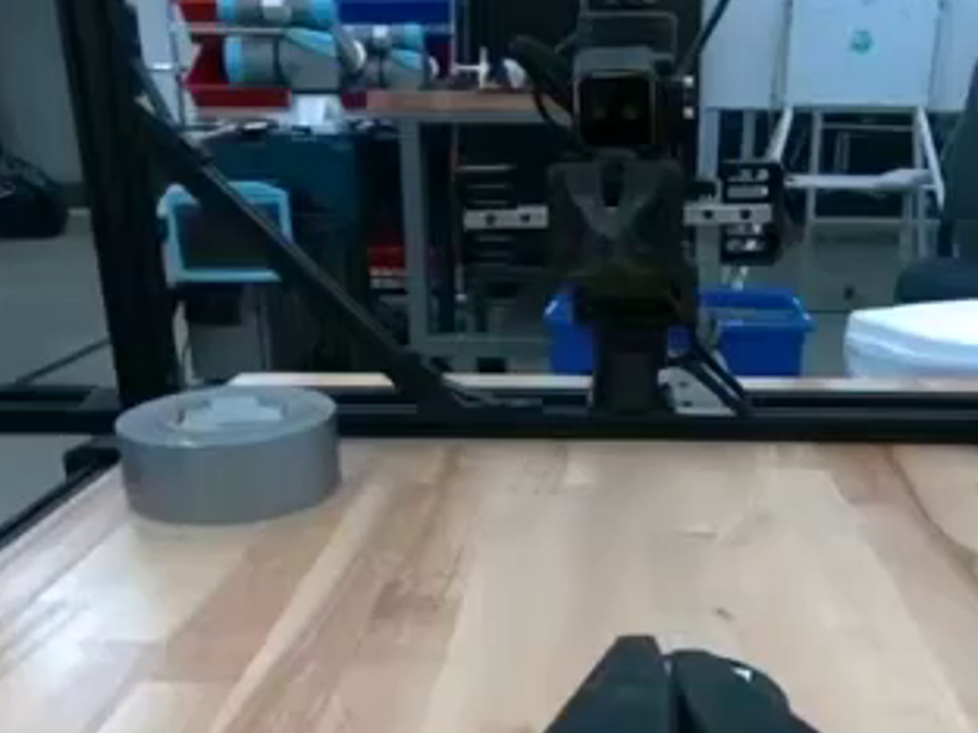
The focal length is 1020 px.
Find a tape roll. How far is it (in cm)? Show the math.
Pixel: (230, 449)
Opposite edges: (123, 466), (335, 445)
Apparent span = √((335 − 123)² + (466 − 445)²) = 213 px
Real span ≈ 12.5 cm
Depth = focal length × real span / apparent span = 1020 × 12.5 / 213 = 59.9 cm
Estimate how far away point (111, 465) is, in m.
0.704
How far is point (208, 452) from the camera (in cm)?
58.6
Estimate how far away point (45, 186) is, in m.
0.865
